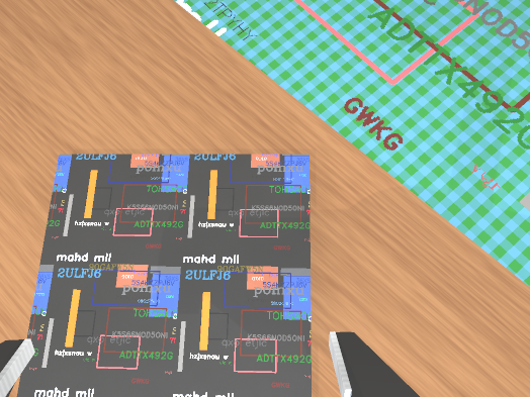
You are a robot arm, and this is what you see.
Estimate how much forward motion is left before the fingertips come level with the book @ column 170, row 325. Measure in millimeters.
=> Around 68 millimeters
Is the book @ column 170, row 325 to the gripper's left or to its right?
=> Left
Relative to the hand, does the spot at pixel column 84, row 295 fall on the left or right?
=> Left
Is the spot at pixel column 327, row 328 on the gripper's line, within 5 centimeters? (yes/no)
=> No
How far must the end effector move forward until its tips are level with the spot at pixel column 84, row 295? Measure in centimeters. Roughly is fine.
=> Around 8 centimeters
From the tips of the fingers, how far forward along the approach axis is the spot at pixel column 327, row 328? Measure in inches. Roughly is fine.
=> Around 3 inches
